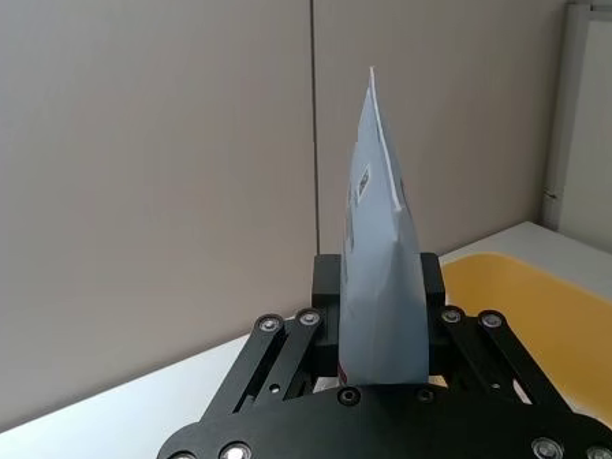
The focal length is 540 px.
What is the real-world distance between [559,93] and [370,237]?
792mm

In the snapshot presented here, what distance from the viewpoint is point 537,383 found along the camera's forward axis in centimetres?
13.5

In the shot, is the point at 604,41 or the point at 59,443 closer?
the point at 59,443

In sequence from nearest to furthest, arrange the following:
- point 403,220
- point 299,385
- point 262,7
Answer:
point 403,220 → point 299,385 → point 262,7

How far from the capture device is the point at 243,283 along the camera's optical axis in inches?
24.47

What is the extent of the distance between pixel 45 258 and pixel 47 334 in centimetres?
7.3

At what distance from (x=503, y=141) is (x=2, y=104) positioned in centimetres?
64.8

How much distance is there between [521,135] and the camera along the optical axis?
81.0cm

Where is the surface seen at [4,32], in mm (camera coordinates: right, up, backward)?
(-213, 141, -396)

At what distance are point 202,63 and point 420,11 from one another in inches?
10.85

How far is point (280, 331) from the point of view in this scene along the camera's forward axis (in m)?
0.15

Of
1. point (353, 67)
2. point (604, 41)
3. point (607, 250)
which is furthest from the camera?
point (607, 250)

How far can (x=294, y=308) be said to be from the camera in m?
0.69

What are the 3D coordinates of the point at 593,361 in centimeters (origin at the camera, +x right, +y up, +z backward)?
(27.2, -12.5, -48.8)

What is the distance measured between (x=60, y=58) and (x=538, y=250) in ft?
2.28

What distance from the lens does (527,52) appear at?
0.73 m

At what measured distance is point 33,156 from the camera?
440 millimetres

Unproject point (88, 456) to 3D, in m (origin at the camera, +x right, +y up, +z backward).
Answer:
(-0.193, -0.202, -0.502)

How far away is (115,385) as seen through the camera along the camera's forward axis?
1.874ft

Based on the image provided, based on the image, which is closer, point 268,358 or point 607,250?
point 268,358

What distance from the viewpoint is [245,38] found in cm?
50.1

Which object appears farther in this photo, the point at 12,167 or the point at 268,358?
the point at 12,167

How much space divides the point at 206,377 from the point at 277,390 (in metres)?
0.48
